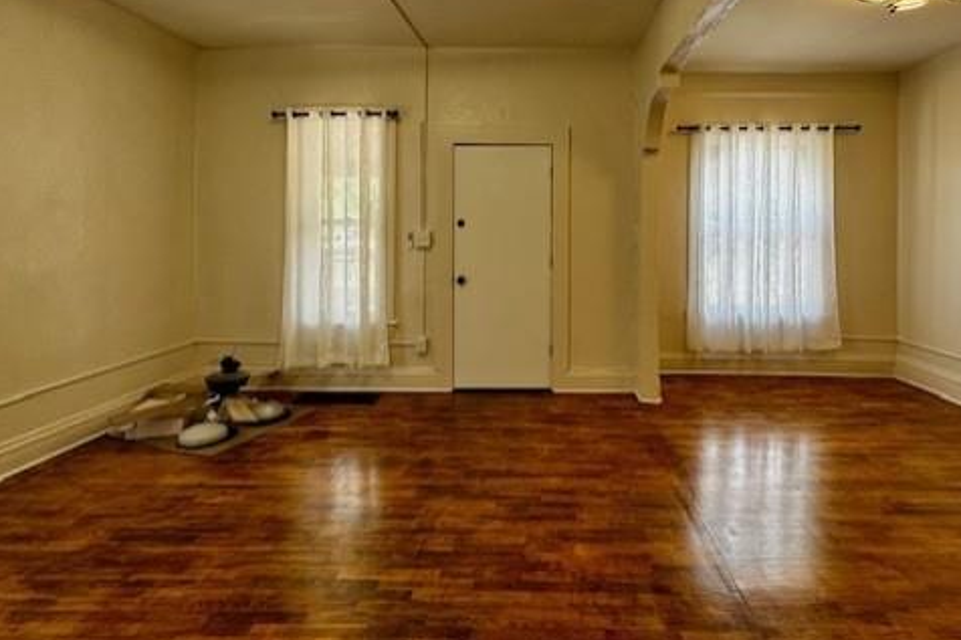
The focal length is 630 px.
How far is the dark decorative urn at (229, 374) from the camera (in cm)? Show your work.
Endpoints: (240, 361), (210, 397)
Real size ~ 29.7 cm
Size in the image = sqrt((240 - 210)**2 + (397 - 361)**2) = 47 px
Distance = focal length * real size / size in the image = 630 * 29.7 / 47 = 398.1 cm
